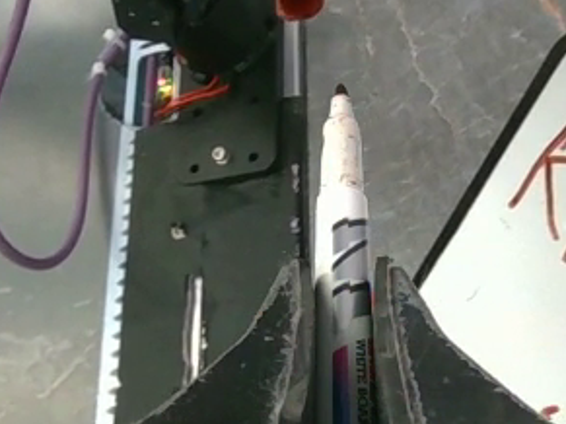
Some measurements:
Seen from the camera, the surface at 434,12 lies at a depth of 50.6 cm.
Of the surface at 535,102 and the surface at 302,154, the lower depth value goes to the surface at 535,102.
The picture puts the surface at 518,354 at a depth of 33.4 cm.
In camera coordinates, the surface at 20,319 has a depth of 54.8 cm.
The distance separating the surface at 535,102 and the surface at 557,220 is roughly 4.5 cm.
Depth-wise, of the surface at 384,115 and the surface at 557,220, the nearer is the surface at 557,220.
